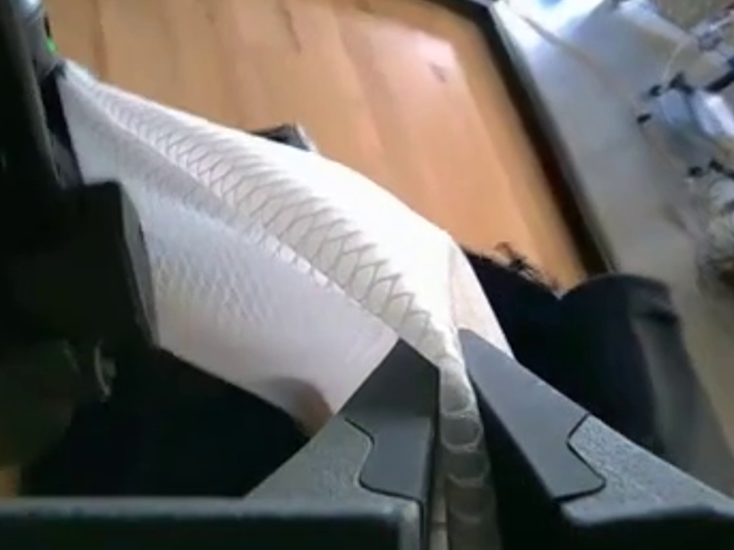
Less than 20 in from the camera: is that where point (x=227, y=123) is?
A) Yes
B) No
A
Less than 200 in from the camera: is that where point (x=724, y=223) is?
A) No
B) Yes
B
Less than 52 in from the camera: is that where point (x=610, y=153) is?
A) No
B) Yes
A
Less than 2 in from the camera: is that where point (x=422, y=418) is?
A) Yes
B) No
B
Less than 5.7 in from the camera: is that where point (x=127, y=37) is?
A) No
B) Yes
A
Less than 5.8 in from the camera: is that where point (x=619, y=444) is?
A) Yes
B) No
A
